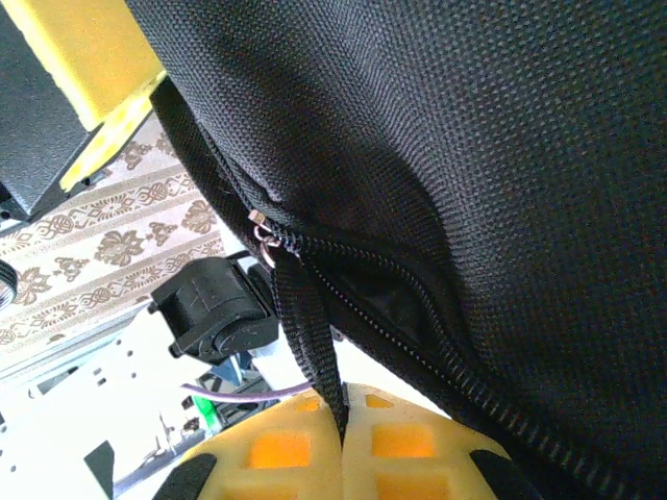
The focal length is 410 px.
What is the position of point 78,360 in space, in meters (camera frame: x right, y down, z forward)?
(-0.419, 0.181, 0.654)

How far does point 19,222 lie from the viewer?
0.12 meters

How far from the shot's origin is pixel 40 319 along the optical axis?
1.987 ft

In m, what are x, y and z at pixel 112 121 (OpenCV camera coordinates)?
(-0.064, -0.036, 0.114)

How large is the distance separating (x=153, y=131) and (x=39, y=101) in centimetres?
50.8

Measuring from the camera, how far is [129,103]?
0.378 ft

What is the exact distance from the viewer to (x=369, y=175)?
97 millimetres

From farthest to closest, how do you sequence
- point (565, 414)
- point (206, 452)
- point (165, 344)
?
point (165, 344) > point (565, 414) > point (206, 452)

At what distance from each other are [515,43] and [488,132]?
15 millimetres

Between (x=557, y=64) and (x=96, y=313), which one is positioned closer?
(x=557, y=64)

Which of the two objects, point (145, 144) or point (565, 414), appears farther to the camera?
point (145, 144)

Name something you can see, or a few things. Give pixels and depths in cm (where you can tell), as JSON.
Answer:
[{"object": "slider", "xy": [266, 238]}, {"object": "zipper", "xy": [396, 333], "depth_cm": 9.7}]

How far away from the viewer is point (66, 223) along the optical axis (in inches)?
21.92

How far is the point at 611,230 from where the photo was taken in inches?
2.78

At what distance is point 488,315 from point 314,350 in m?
0.04

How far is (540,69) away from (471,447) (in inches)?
2.46

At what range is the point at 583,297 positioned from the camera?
7.7 centimetres

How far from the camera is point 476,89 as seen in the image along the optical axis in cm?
7.2
